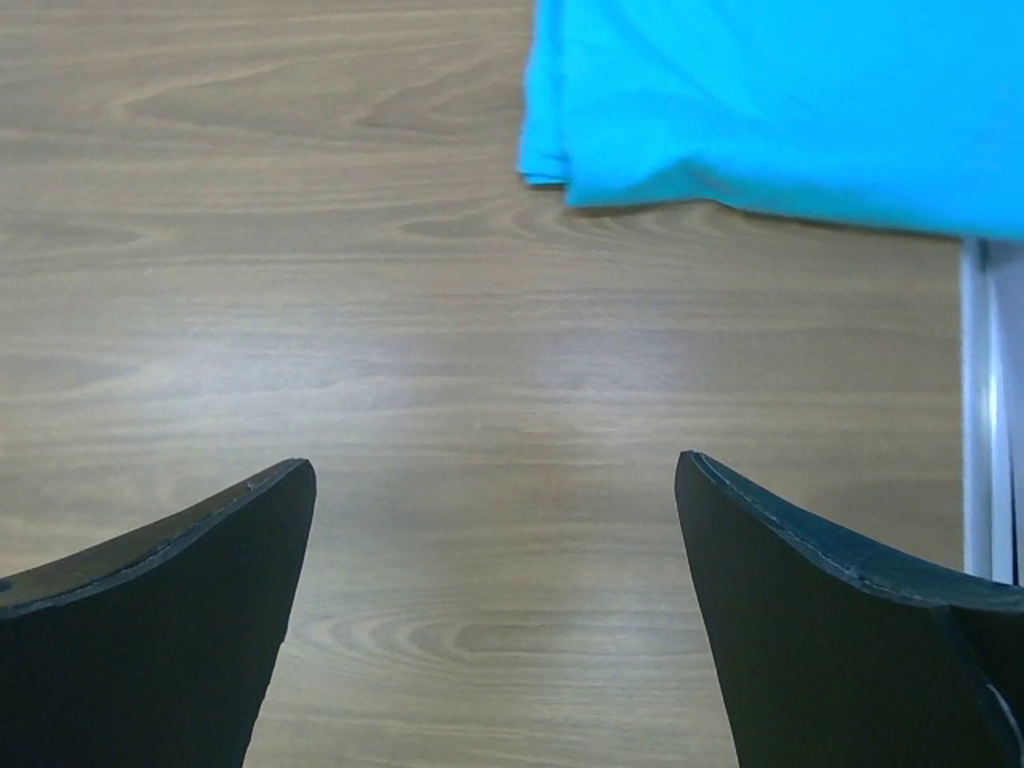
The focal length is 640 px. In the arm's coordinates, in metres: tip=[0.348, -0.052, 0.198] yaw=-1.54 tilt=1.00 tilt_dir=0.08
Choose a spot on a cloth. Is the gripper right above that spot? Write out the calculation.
Cloth: pixel (872, 112)
Spot straight below the gripper: (533, 467)
Offset right in the image: about 0.164 m
Offset up in the image: about 0.164 m
Image right, in the arm's axes = (cos(yaw), sin(yaw)) = (cos(-1.54), sin(-1.54)) = (0.031, -1.000)
Image up, in the arm's axes = (-sin(yaw), cos(yaw)) = (1.000, 0.031)
Move = offset right * image right + offset up * image up = 0.164 * (0.031, -1.000) + 0.164 * (1.000, 0.031) = (0.169, -0.159) m
Target = tip + move = (0.348, -0.052) + (0.169, -0.159) = (0.517, -0.211) m
Length of the move = sqrt(0.169^2 + (-0.159)^2) = 0.232 m
Lined up (within 0.02 m)? 0.232 >= 0.02, so no
